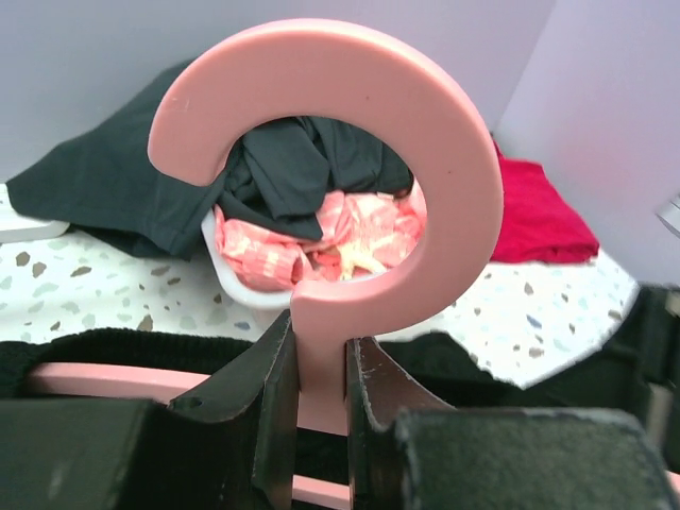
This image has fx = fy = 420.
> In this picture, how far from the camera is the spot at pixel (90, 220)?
About 43.1 centimetres.
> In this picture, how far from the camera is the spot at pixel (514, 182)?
About 66.8 centimetres.
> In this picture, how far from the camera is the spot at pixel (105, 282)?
About 42.1 centimetres.
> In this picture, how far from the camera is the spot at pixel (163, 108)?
About 8.4 centimetres.
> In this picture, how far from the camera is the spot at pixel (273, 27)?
About 7.3 centimetres.
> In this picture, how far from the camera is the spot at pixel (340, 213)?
About 44.8 centimetres.
